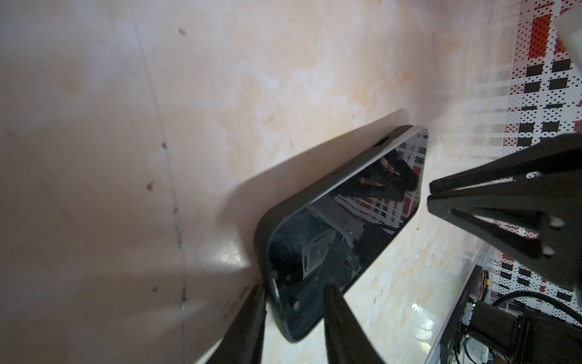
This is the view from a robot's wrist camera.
- The phone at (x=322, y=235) closer than 10 mm to the fingertips? Format: JSON
- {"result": false}
